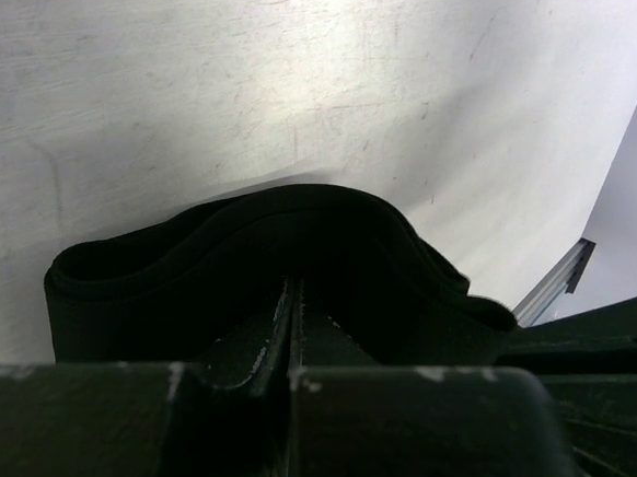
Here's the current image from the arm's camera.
The point at [161, 106] lies at roughly 0.099 m from the camera.
The point at [384, 216] lies at roughly 0.141 m from the camera.
The point at [94, 329] lies at roughly 0.096 m from the camera.
The point at [261, 373] lies at roughly 0.070 m from the camera.
The point at [72, 240] lies at roughly 0.097 m from the camera.
The point at [39, 158] lies at roughly 0.086 m from the camera.
Measured from the camera, the point at [563, 170] is 0.372 m away.
Going straight from the point at [39, 158] to the point at [384, 216] covers 0.096 m.
